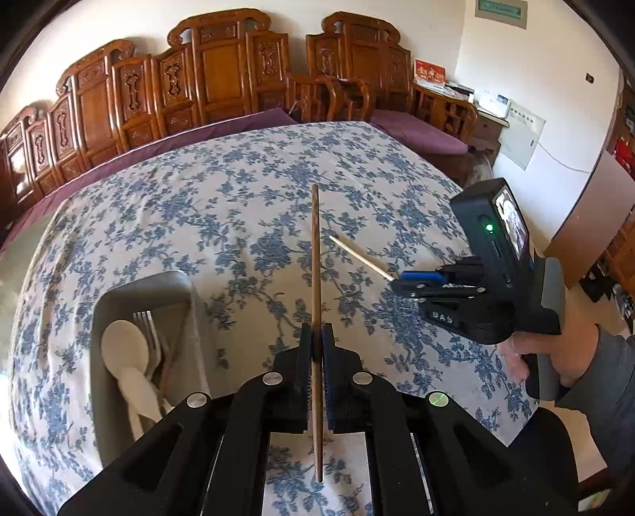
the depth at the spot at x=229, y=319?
23.8 cm
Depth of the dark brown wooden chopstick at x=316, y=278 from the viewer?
15.3 cm
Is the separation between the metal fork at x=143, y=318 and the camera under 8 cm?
no
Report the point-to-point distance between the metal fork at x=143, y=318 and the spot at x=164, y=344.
3.5 cm
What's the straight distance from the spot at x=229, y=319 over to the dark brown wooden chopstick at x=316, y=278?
13.3 cm
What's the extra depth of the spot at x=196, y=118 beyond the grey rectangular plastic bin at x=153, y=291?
72.3 cm
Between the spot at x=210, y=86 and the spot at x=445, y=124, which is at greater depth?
the spot at x=445, y=124
